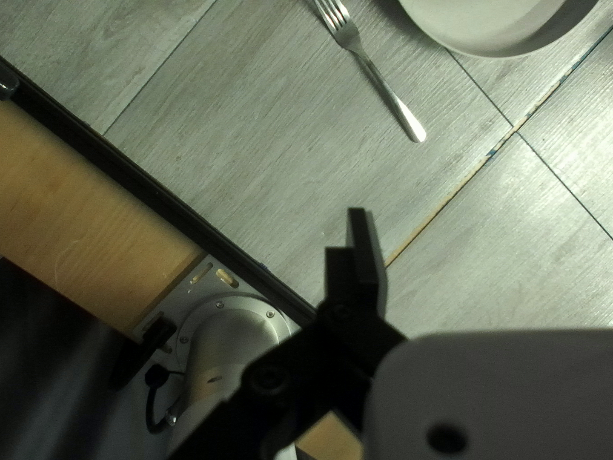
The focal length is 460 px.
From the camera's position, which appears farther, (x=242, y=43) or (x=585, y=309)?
(x=585, y=309)

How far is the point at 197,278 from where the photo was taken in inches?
19.36

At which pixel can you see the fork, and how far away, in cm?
(378, 81), 45.8 cm

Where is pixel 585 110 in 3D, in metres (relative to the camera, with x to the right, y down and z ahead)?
(0.307, -0.131, 0.497)

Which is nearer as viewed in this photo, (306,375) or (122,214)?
(306,375)

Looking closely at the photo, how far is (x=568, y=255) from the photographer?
54.5 cm

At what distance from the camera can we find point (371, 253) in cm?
11.9

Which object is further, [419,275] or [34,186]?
[419,275]

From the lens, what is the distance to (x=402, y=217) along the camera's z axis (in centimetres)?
50.5

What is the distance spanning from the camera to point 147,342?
492mm

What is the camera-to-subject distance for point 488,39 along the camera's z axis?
45.8cm

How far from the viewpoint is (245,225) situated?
0.48m

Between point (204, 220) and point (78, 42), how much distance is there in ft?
0.65

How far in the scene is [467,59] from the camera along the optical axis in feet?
1.52

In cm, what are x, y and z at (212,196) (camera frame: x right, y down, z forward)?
(-9.6, -3.4, 47.2)

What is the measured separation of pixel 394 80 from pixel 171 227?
0.894 ft

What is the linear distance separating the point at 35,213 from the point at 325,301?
17.36 inches

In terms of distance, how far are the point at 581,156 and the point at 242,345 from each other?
16.67 inches
